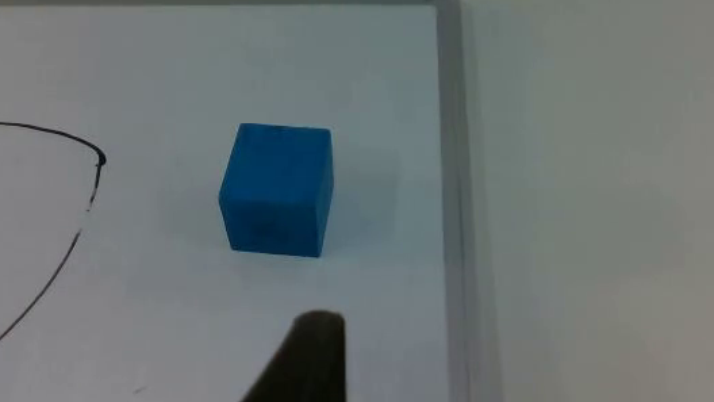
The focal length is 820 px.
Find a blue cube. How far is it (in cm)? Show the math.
Pixel: (277, 184)
Edge pixels: (271, 252), (281, 126)
Size in the image = sqrt((281 - 271)^2 + (252 - 126)^2) = 126 px
Actual size: about 6.7 cm
Depth = focal length * actual size / size in the image = 820 * 6.7 / 126 = 43.6 cm
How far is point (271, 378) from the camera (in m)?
0.097
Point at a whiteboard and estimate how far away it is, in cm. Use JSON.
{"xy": [154, 326], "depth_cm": 41.9}
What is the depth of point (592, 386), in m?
0.395
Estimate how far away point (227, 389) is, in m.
0.397
